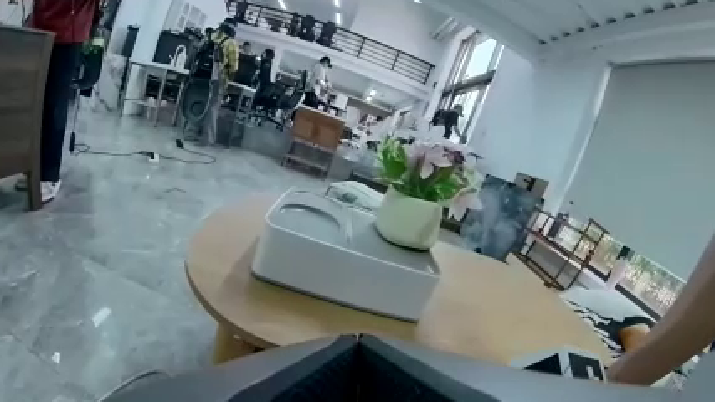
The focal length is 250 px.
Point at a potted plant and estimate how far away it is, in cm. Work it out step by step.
Position in the image: (411, 213)
Edges: (426, 249), (431, 140)
Size in pixels = sqrt((431 - 426)**2 + (249 - 140)**2) = 109 px
Physical size ~ 17.0 cm
Depth = focal length * physical size / size in pixels = 250 * 17.0 / 109 = 39.0 cm
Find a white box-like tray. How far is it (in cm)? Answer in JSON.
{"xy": [347, 255], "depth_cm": 31.3}
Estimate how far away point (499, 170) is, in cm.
330.2
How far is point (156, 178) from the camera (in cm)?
142.9
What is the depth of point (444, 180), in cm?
38.5
